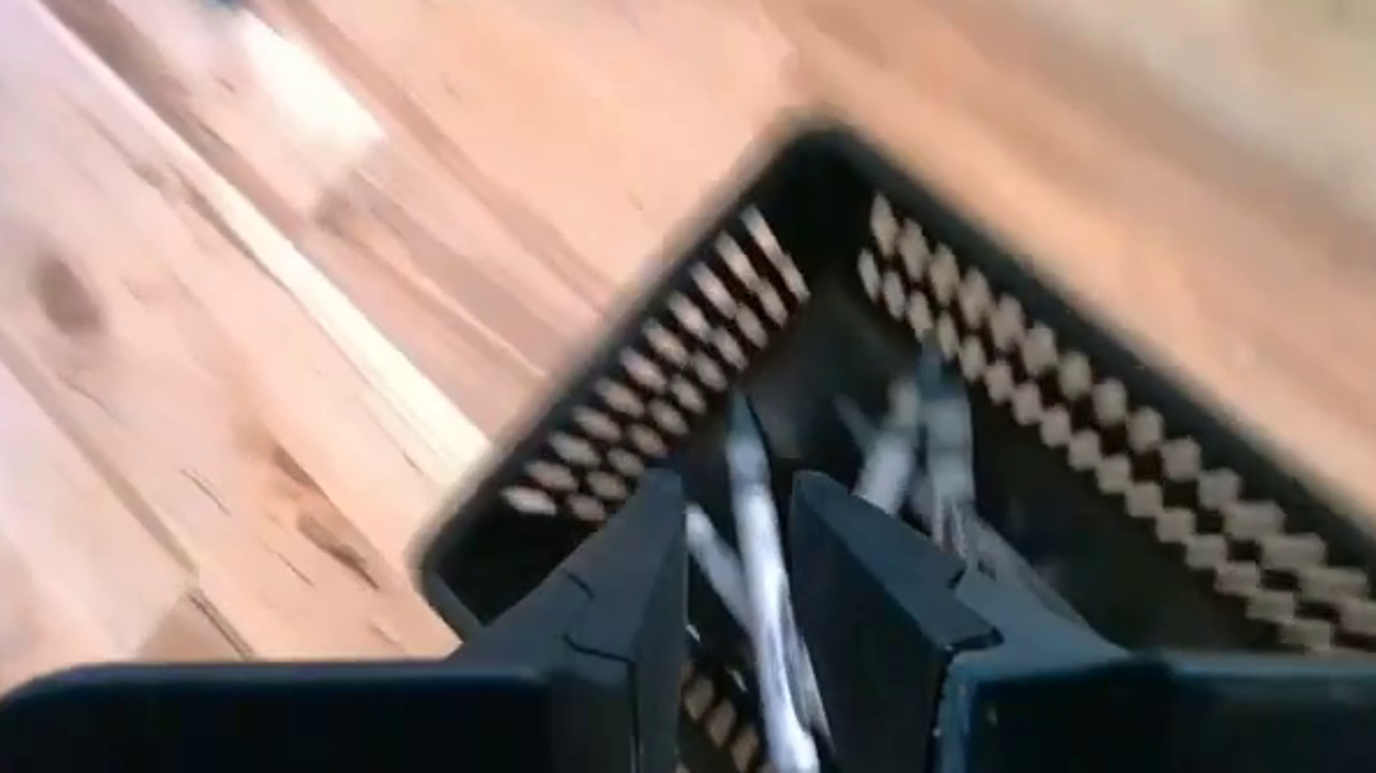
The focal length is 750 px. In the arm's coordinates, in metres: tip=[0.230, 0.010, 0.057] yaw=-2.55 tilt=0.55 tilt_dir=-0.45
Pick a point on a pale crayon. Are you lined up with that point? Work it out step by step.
Pale crayon: pixel (760, 584)
Where the gripper would land: (811, 485)
Error right in the image ~ -0.009 m
Error up in the image ~ -0.020 m
Image right, in the arm's axes = (cos(yaw), sin(yaw)) = (cos(-2.55), sin(-2.55)) = (-0.830, -0.558)
Image up, in the arm's axes = (-sin(yaw), cos(yaw)) = (0.558, -0.830)
Move = error right * image right + error up * image up = -0.009 * (-0.830, -0.558) + (-0.020) * (0.558, -0.830) = (-0.004, 0.022) m
New position = tip + move = (0.230, 0.010) + (-0.004, 0.022) = (0.226, 0.032) m
Distance to move = sqrt((-0.004)**2 + 0.022**2) = 0.022 m
Lined up (within 0.02 m)? 0.022 >= 0.02, so no
